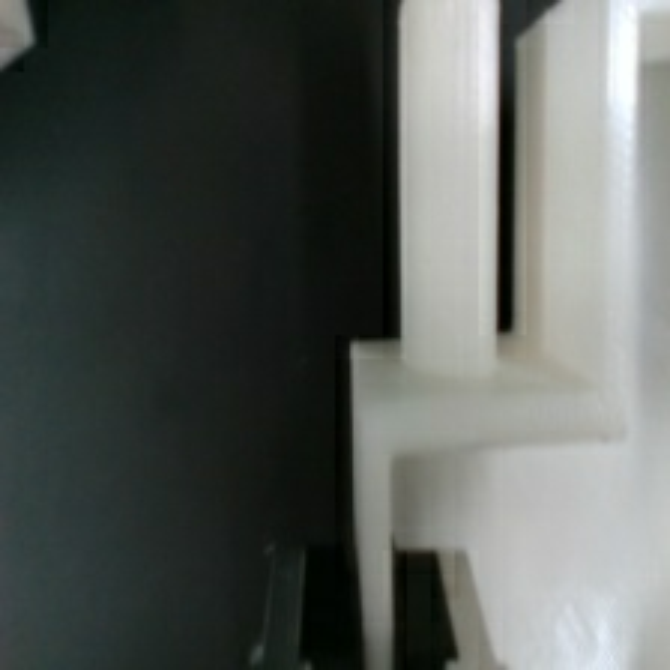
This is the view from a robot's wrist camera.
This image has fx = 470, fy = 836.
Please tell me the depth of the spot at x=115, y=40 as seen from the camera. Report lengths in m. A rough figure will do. Roughly 0.10 metres.
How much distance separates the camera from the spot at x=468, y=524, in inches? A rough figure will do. I'd estimate 3 inches.
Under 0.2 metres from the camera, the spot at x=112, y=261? Yes
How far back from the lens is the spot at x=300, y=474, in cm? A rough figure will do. The spot at x=300, y=474 sits about 10 centimetres away.
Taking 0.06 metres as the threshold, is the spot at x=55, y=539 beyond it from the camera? Yes
